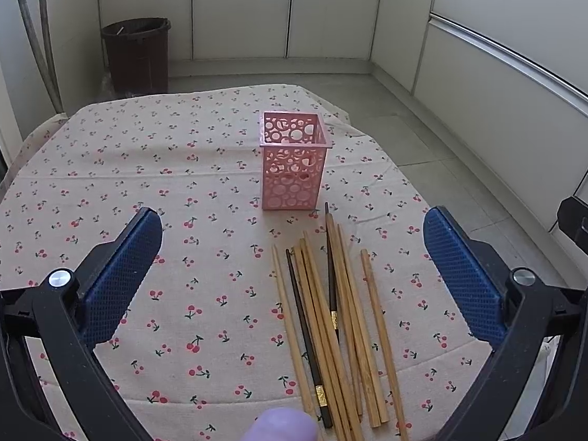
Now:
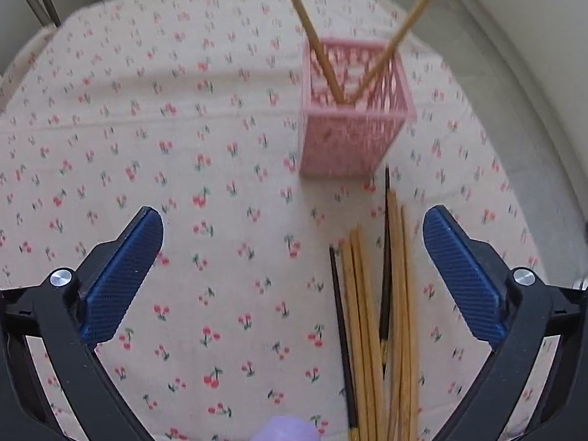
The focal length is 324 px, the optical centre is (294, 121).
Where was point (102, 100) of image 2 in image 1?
[113, 163]
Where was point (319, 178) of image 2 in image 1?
[275, 210]
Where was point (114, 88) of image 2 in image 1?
[123, 156]
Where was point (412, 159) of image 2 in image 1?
[345, 197]
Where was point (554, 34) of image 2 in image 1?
[484, 110]
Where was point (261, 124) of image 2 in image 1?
[233, 180]
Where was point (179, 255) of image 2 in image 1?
[172, 257]
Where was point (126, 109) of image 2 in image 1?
[132, 170]
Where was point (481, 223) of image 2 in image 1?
[407, 234]
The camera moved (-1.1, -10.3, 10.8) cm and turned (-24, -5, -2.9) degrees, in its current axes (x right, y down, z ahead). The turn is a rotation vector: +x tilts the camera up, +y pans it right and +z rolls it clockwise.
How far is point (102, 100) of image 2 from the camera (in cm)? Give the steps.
Match in image 1: (113, 163)
Lens distortion: too large to triangulate
Depth ~ 30.6 cm
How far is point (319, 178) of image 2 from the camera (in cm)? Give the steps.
Match in image 1: (275, 210)
Lens distortion: small
With the camera's turn undone = (275, 210) rotated by (24, 5, 2.9) degrees = (303, 71)
Disparity in y = 71 - 178 = -107 px
Pixels from centre = 71 - 121 = -50 px
Depth = (focal length * move down - pixels from centre * move ahead) / disparity = (324 * (-10.3) - (-50) * 10.8) / (-107) = (-3337.2 - (-540)) / (-107) = -2797.2 / (-107) = 26.1 cm
